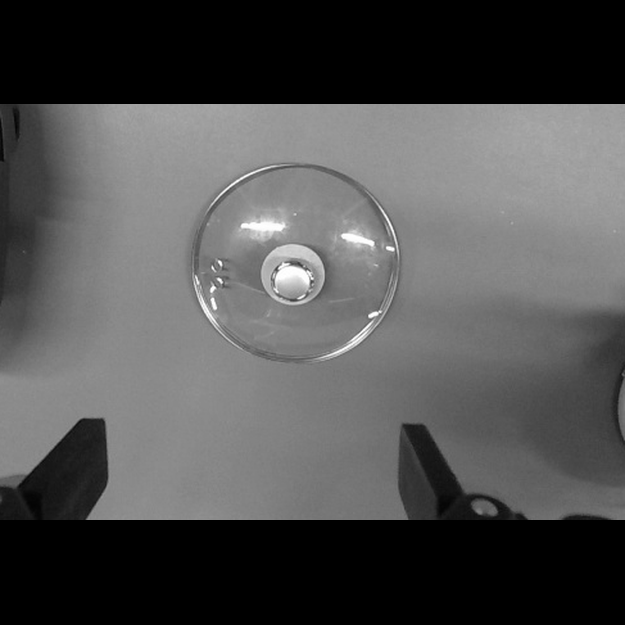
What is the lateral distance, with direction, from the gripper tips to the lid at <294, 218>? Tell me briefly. 0.8 inches to the right, roughly.
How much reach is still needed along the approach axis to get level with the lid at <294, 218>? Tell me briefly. 16.4 inches more.
